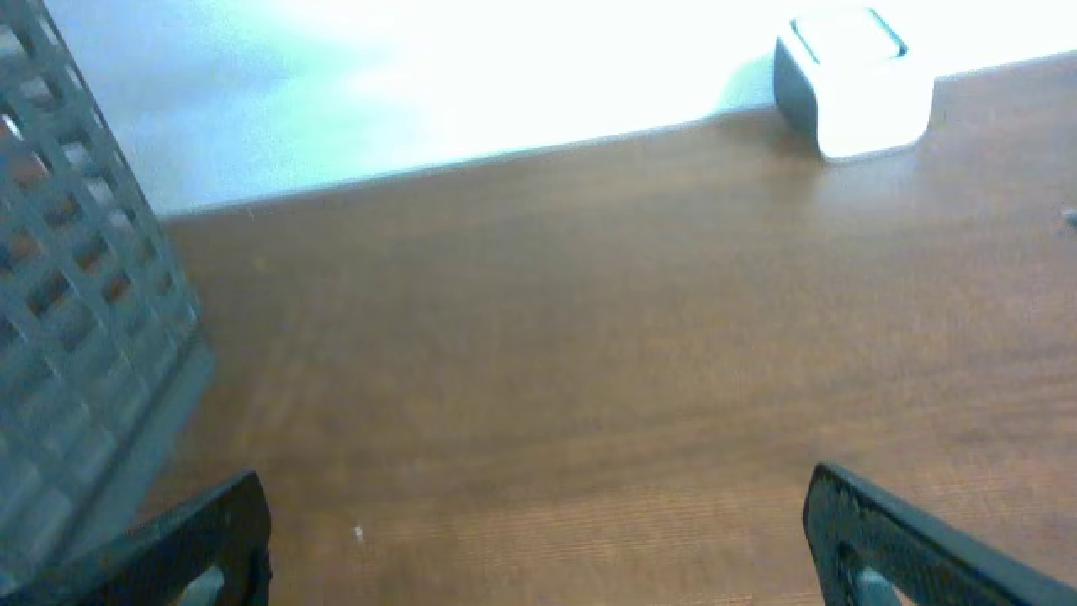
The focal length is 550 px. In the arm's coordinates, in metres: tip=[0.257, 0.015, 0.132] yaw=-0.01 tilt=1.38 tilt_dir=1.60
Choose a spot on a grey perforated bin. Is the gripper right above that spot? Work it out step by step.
Grey perforated bin: pixel (106, 362)
Where the gripper would land: below the image
Error right in the image ≈ -0.249 m
Error up in the image ≈ 0.152 m
Image right, in the arm's axes = (cos(yaw), sin(yaw)) = (cos(-0.01), sin(-0.01)) = (1.000, -0.010)
Image up, in the arm's axes = (-sin(yaw), cos(yaw)) = (0.010, 1.000)
Move = error right · image right + error up · image up = -0.249 · (1.000, -0.010) + 0.152 · (0.010, 1.000) = (-0.247, 0.154) m
Goal = tip + move = (0.257, 0.015) + (-0.247, 0.154) = (0.010, 0.169) m
Length of the move = √((-0.247)² + 0.154²) = 0.291 m
Lined up (within 0.02 m)? 0.291 ≥ 0.02, so no
